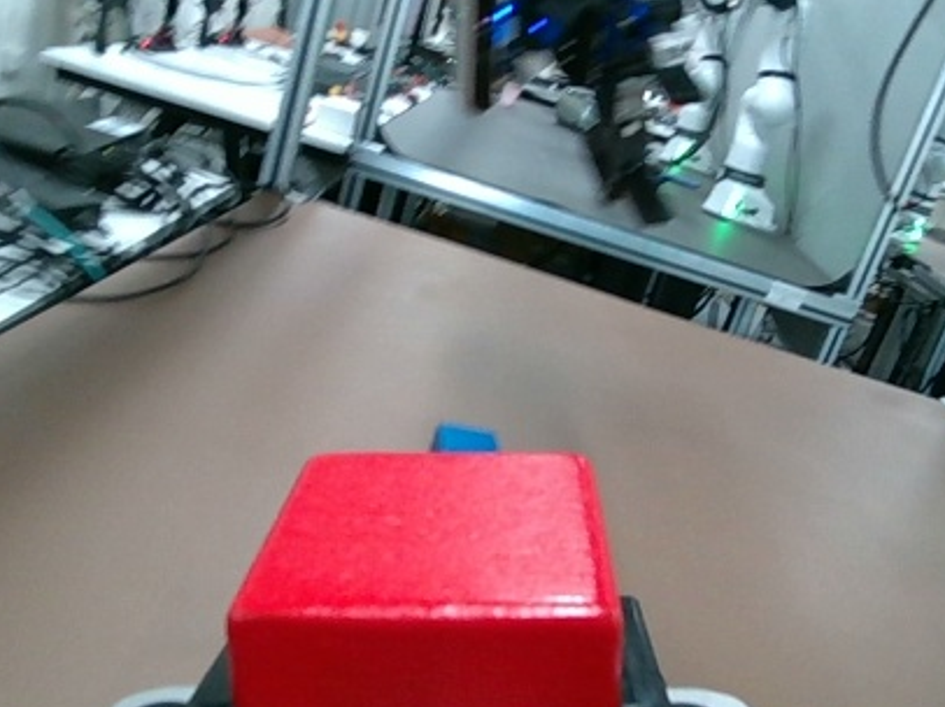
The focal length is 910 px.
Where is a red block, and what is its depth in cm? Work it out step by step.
Pixel: (429, 617)
Edges: (231, 652), (620, 652)
Apparent size = 620 - 231 = 389 px
Actual size ~ 4.9 cm
Distance = focal length * actual size / apparent size = 910 * 4.9 / 389 = 11.5 cm
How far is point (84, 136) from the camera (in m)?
1.170
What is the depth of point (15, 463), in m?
0.587
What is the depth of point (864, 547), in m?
0.856
